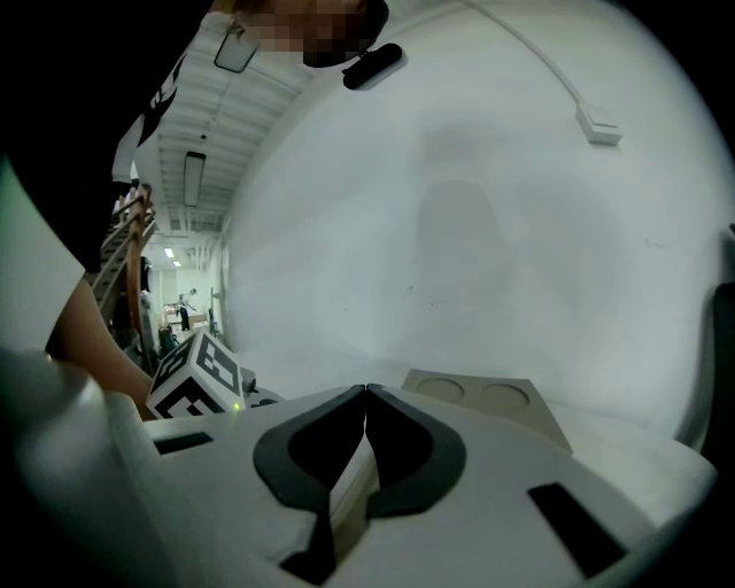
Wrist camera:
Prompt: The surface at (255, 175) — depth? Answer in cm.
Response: Close to 136.7 cm.

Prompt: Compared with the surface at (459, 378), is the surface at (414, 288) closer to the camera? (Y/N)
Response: N.

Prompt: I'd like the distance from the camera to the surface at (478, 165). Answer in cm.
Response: Estimated at 30.9 cm.

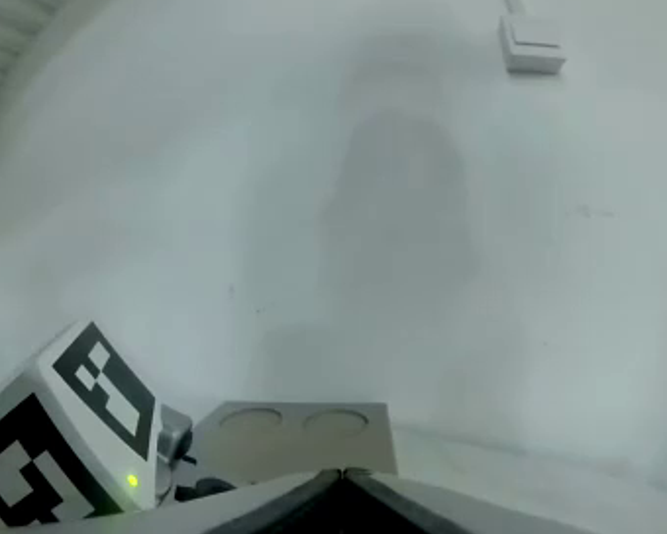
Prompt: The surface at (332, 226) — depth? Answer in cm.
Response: Close to 46.8 cm.

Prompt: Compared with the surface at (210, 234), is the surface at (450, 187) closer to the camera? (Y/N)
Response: Y.

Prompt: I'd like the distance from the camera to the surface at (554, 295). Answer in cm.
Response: Estimated at 36.3 cm.

